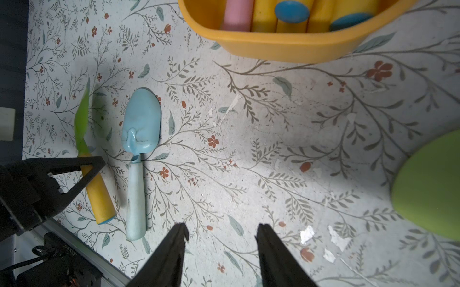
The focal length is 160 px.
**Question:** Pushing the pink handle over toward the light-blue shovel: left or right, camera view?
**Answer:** left

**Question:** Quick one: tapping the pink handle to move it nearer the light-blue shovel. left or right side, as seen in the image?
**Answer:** right

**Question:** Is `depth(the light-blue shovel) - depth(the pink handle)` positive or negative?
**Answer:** positive

